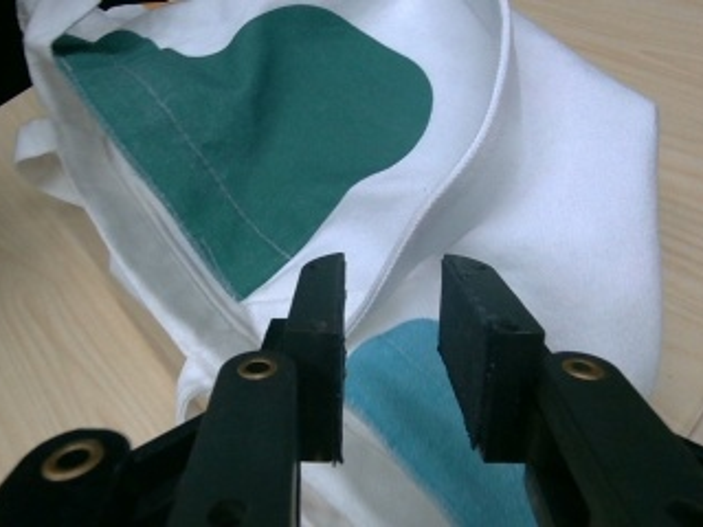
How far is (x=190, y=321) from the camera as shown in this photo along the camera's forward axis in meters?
0.210

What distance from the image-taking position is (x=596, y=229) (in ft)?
0.496

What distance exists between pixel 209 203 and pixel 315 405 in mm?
122

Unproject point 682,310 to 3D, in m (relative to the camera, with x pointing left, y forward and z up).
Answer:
(-0.141, 0.202, -0.020)

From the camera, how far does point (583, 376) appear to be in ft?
0.228

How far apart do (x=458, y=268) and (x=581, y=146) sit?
98mm

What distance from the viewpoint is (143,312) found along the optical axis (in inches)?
9.80

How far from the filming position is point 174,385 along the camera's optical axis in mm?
223

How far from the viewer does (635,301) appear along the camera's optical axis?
14.0cm

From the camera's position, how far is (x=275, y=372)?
70mm

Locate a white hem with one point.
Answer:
[449,187]

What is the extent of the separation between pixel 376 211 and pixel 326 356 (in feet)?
0.354

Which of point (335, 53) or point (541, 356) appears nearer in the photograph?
point (541, 356)

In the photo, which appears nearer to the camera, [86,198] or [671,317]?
[671,317]

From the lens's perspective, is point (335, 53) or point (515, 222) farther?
point (335, 53)

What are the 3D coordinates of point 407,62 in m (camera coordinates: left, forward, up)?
(-0.024, 0.205, 0.087)

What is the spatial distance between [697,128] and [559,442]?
269mm

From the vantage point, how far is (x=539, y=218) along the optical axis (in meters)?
0.154
